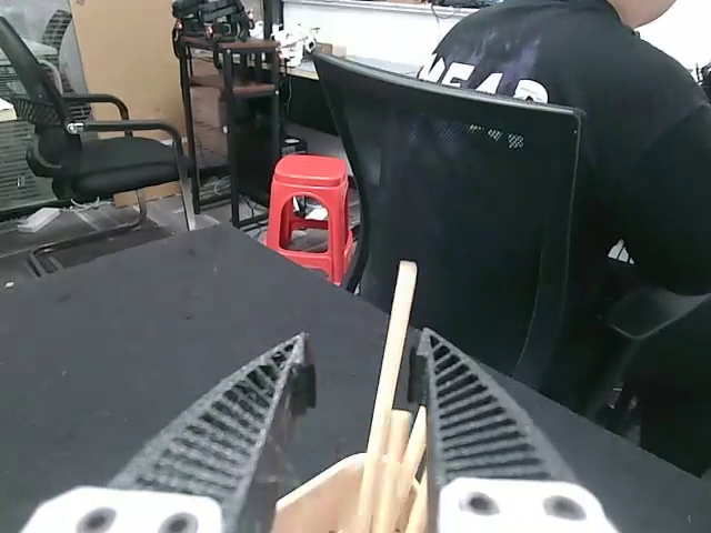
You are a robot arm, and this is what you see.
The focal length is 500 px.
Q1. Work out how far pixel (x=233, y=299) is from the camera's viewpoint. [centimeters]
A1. 51.5 cm

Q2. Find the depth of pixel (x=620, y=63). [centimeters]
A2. 52.5 cm

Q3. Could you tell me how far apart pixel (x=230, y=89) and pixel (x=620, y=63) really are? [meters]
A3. 1.487 m

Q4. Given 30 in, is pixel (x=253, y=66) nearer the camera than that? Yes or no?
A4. no

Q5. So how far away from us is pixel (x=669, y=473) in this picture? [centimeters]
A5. 36.2 cm

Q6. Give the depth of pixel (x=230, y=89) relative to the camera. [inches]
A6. 70.0 in

